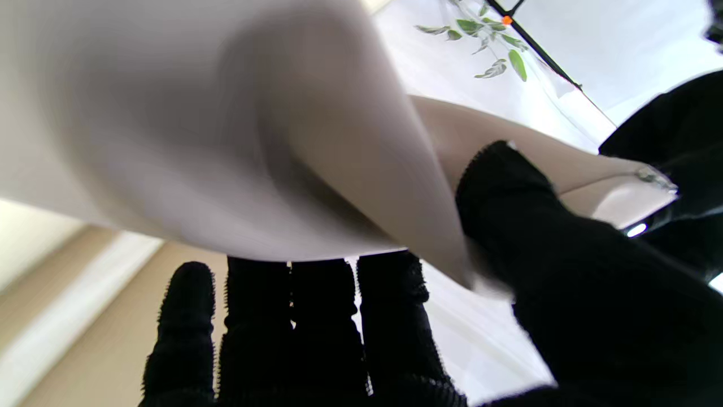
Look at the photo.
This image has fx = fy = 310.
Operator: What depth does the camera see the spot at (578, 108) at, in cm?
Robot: 86.9 cm
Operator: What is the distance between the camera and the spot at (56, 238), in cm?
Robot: 32.9 cm
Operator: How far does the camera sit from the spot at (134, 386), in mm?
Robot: 347 mm
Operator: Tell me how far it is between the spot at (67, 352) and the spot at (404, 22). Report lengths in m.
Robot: 0.869 m
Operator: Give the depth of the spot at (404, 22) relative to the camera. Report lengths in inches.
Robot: 29.8 in
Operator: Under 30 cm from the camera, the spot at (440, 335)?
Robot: Nope
